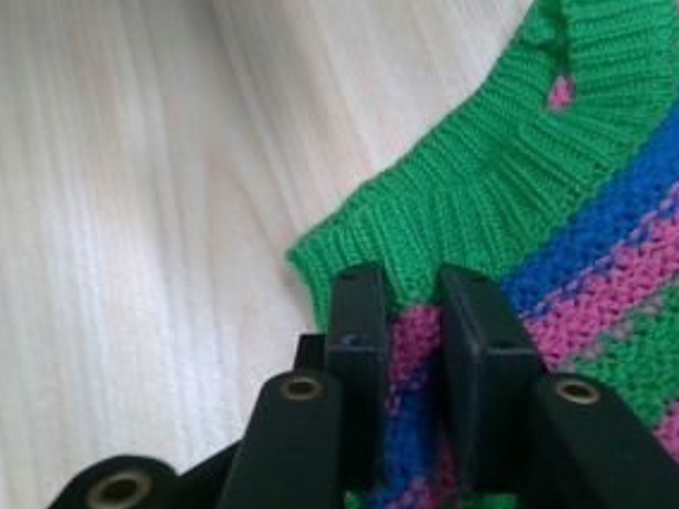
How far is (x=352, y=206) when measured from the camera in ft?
0.36

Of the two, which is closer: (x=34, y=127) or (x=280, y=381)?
(x=280, y=381)

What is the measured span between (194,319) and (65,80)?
8.2cm

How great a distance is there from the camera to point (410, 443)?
0.09 metres

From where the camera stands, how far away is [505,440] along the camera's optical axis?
7.3 centimetres

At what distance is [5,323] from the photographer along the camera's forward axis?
12.8 centimetres

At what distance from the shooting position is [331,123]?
5.32 inches

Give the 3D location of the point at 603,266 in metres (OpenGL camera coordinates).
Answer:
(0.046, -0.002, -0.089)

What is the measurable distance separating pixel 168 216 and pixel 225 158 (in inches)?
0.81

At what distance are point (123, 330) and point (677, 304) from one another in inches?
4.57

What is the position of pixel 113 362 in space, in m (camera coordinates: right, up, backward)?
(-0.053, -0.025, -0.122)

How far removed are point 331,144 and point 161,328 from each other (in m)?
0.06

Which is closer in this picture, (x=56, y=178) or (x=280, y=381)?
(x=280, y=381)

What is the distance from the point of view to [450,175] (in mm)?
108

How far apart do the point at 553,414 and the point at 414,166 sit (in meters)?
0.06

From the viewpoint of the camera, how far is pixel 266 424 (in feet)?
0.20

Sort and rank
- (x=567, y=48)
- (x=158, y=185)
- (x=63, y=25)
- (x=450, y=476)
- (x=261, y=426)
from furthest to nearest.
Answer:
(x=63, y=25) > (x=158, y=185) > (x=567, y=48) > (x=450, y=476) > (x=261, y=426)

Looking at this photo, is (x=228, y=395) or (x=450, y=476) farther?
(x=228, y=395)

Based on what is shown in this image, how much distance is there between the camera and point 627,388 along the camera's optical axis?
0.08m

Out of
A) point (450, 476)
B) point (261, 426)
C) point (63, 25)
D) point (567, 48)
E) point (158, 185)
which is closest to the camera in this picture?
point (261, 426)

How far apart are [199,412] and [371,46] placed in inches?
4.05

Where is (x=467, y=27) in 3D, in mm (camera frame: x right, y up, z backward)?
(34, 61, -139)

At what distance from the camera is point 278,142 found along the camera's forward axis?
135 mm
